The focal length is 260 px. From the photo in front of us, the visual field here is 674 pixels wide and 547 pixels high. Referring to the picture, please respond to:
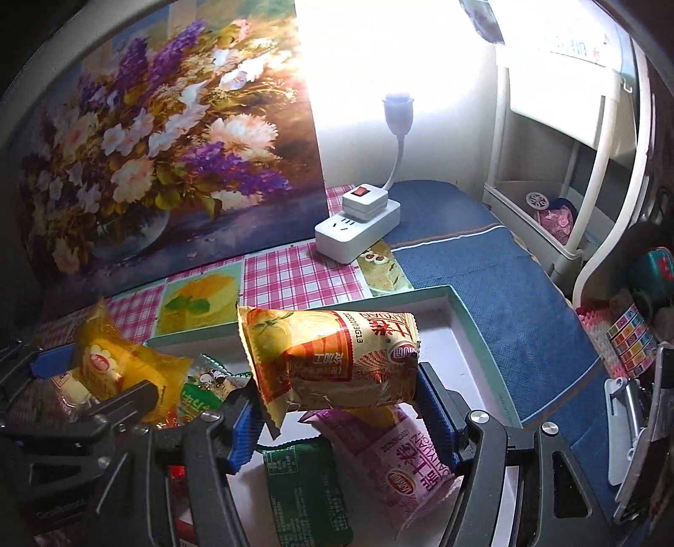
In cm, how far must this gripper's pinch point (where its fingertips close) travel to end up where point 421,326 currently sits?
11.2

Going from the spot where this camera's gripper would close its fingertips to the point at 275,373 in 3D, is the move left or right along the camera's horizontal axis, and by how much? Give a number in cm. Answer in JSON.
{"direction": "left", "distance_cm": 2.5}

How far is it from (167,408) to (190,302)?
0.176 m

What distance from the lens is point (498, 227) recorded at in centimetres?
30.5

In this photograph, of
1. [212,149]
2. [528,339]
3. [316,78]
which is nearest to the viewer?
[528,339]

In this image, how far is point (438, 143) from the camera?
1.232ft

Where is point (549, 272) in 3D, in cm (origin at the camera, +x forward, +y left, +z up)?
(30.7, -32.2, 3.7)

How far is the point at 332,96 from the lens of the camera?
29.8 cm

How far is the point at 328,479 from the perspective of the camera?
0.403 feet

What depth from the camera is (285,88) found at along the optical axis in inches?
8.48

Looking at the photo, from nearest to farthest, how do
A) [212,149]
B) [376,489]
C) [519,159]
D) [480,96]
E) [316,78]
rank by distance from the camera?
[376,489] < [212,149] < [316,78] < [480,96] < [519,159]

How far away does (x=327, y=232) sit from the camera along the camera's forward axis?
27.3cm

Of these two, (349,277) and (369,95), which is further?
(369,95)

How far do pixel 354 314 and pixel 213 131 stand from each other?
27.0cm

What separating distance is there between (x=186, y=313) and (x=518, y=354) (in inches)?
13.38

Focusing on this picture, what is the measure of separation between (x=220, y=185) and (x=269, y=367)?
0.258 metres

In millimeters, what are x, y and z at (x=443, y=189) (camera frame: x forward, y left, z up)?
(391, -175, 183)

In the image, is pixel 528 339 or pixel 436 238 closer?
pixel 528 339

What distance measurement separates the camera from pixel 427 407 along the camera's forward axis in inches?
3.59

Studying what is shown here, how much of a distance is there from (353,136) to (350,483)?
432mm

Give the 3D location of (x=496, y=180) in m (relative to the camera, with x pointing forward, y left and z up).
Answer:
(0.379, -0.283, 0.211)

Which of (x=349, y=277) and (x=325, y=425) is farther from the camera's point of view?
(x=349, y=277)

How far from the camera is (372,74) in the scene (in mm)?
271

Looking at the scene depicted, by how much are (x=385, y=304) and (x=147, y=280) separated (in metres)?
0.328

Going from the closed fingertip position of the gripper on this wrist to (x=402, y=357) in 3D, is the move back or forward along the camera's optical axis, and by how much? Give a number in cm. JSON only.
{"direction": "back", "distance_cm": 2.3}

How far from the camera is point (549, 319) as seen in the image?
20.5 cm

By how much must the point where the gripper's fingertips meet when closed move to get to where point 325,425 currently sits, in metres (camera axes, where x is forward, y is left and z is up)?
(0.008, 0.010, -0.038)
